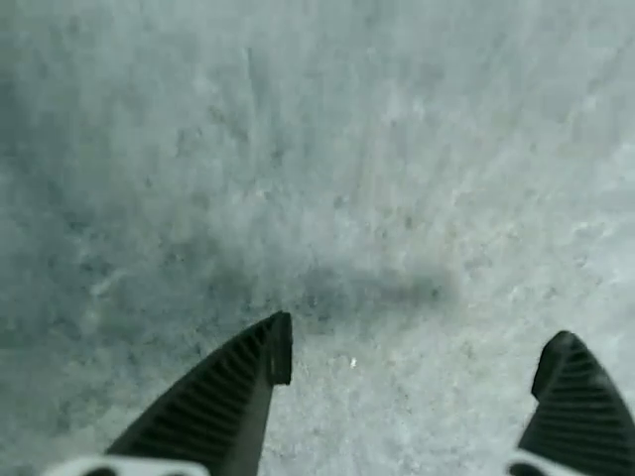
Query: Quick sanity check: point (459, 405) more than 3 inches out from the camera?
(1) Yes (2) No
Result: 1
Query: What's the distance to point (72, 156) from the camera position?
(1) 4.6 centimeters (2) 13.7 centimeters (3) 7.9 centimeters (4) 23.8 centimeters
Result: 2
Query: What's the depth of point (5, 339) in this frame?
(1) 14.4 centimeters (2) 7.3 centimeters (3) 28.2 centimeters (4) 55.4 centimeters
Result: 1
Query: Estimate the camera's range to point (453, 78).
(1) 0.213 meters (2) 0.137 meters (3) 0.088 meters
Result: 2
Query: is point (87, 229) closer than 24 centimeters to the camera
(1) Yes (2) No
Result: 1
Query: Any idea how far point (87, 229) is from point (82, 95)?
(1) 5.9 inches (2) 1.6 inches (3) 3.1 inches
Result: 2
